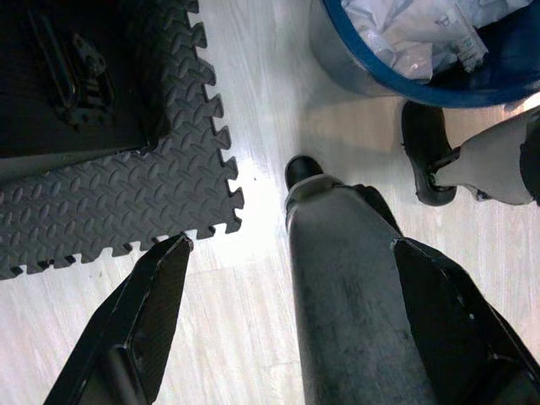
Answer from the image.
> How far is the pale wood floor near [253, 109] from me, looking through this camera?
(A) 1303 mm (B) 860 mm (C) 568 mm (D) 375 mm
(C)
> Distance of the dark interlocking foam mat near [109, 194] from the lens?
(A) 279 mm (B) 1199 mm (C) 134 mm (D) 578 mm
(D)
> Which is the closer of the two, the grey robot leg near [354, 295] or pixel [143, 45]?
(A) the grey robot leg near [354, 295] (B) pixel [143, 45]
(A)
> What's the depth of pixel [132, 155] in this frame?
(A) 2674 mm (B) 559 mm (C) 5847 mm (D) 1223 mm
(B)
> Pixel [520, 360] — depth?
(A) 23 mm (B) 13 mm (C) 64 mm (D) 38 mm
(C)
